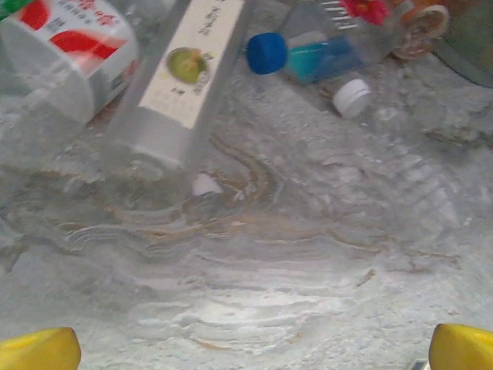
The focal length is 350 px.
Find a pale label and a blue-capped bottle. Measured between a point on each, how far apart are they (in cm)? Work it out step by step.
Pale label: pixel (181, 80), depth ≈ 21.3 cm
Blue-capped bottle: pixel (315, 53), depth ≈ 29.3 cm
Gap in the image plane ≈ 11.1 cm
Depth gap = 29.3 - 21.3 = 8.0 cm
Total distance = √(gap in the image plane² + depth gap²) = √(11.1² + 8.0²) = 13.7 cm
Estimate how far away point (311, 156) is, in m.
0.304
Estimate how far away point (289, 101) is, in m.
0.316
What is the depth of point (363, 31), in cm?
30.4
